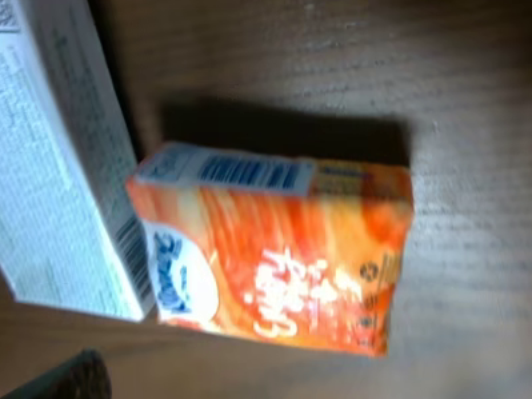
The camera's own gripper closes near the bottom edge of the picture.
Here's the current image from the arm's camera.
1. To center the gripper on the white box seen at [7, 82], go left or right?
left
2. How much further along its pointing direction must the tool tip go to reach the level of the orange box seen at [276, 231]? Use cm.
roughly 2.5 cm
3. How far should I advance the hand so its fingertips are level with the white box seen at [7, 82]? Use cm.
roughly 2.7 cm
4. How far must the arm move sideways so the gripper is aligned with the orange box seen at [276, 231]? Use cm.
1.1 cm to the left
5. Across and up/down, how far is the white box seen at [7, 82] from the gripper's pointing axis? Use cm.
7.0 cm to the left, 6.0 cm up
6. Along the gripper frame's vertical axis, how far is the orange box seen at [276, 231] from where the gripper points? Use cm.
2.4 cm up
